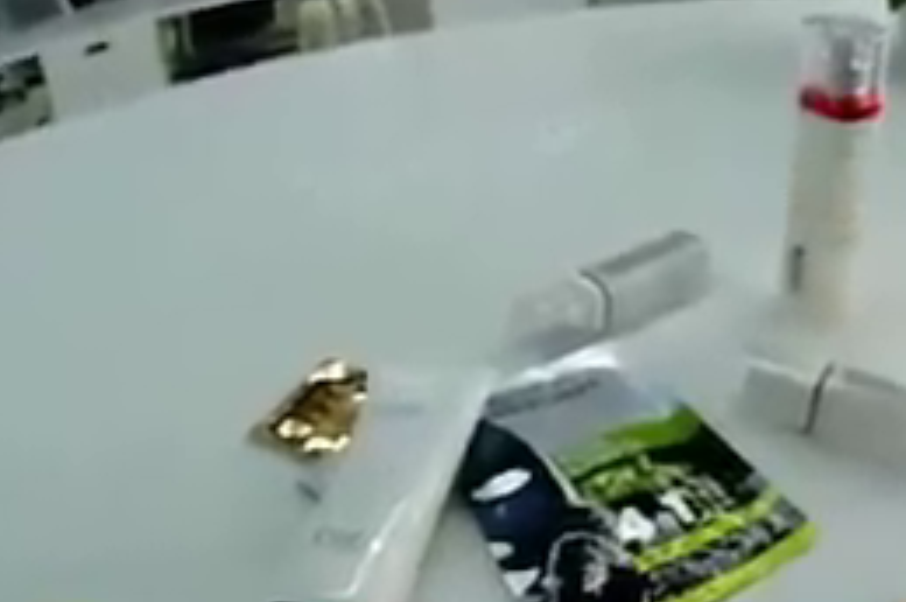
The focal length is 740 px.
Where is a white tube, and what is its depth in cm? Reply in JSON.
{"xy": [351, 579], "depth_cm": 24.3}
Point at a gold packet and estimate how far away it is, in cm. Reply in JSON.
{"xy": [313, 421], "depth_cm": 35.8}
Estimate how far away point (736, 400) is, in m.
0.35
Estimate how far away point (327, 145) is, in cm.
71.9
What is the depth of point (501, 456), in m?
0.32
